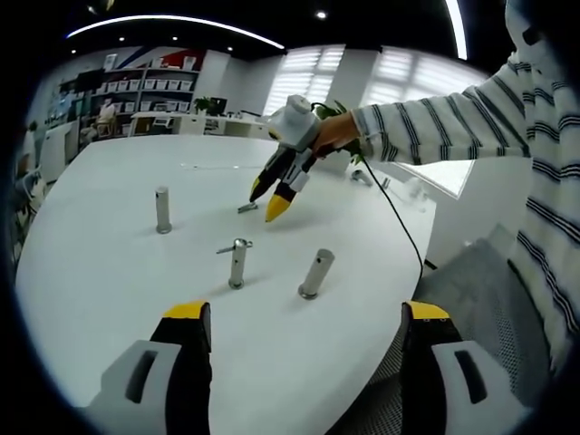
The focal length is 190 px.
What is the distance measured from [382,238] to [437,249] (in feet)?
7.094

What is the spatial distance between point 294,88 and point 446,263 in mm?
3999

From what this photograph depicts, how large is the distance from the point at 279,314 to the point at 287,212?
0.245 m

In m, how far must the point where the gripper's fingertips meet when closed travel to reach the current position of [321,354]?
0.090

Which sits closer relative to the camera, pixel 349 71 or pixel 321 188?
pixel 321 188

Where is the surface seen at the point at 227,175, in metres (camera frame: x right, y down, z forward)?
(-0.206, -0.125, 0.483)

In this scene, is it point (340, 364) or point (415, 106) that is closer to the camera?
point (340, 364)

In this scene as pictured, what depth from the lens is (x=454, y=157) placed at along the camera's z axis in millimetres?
235

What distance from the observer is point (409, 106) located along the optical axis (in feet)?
0.763

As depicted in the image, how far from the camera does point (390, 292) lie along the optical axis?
27.5cm

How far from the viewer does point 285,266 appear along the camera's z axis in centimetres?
26.2

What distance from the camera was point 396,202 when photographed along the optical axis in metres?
0.860

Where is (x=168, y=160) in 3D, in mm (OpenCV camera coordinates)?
(-411, -185, 460)

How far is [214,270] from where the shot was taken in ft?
0.699

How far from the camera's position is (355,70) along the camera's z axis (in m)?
2.236

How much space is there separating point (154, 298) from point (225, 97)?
18.510 ft

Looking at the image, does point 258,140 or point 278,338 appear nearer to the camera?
point 278,338

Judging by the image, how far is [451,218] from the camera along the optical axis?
71.30 inches

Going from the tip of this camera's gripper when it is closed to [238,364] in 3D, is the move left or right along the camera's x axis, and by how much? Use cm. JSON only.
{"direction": "left", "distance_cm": 6.0}

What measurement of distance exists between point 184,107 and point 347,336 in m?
5.353

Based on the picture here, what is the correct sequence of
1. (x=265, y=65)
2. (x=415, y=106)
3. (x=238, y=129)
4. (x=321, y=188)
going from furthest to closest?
(x=265, y=65), (x=238, y=129), (x=321, y=188), (x=415, y=106)

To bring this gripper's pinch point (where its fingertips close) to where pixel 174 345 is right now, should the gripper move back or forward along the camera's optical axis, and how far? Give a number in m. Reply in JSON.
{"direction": "back", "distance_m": 0.063}

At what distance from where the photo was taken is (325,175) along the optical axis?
0.822 metres

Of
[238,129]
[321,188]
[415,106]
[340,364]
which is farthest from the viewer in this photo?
[238,129]

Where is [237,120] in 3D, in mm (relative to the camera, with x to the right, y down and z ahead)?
(-1151, -1795, 2929)

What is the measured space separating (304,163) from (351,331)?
0.817ft

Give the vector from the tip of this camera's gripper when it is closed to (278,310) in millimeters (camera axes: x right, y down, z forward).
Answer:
(-30, 40, 80)
